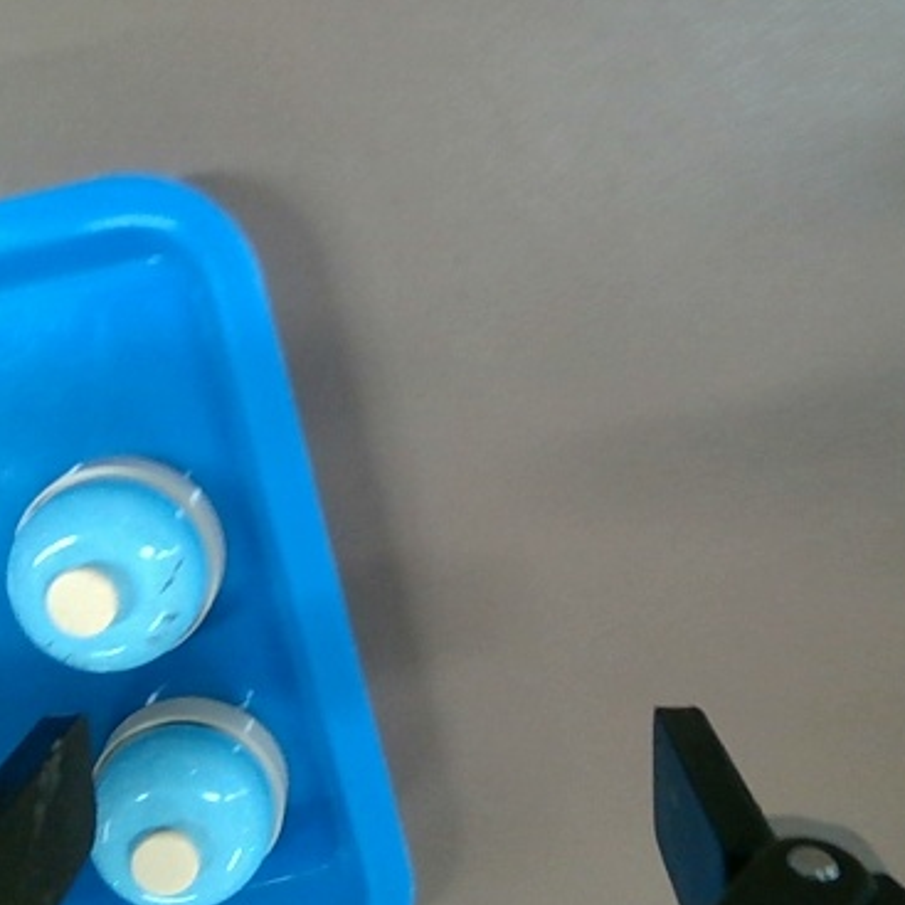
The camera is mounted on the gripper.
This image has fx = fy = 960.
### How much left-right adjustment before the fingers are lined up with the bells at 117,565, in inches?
Left: 3.1 inches

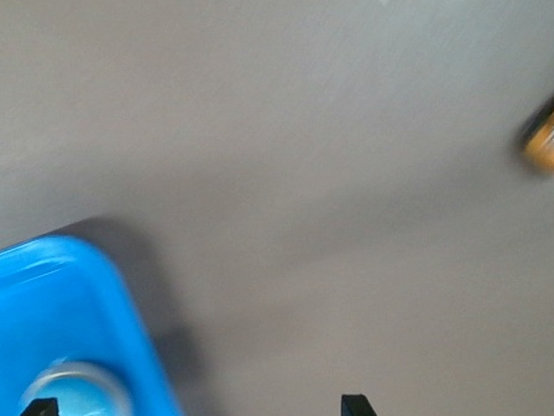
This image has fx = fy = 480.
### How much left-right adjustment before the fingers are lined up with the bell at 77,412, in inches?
Left: 3.0 inches

